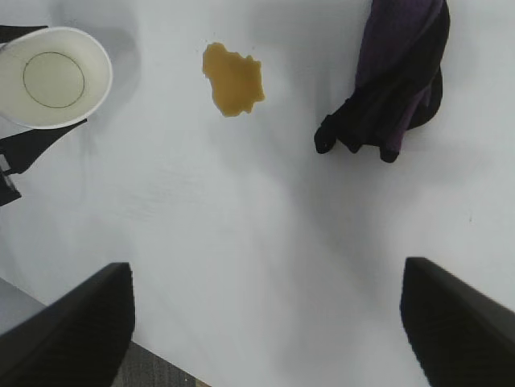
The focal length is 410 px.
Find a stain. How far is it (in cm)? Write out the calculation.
Pixel: (233, 74)
Edge pixels: (230, 52), (237, 115)
Size in the image = √((237 − 230)² + (115 − 52)²) = 63 px
Actual size ≈ 5.2 cm
Distance = focal length × actual size / size in the image = 410 × 5.2 / 63 = 33.8 cm
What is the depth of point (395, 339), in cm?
29.5
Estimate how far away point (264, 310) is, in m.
0.361
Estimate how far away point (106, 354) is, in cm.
10.3
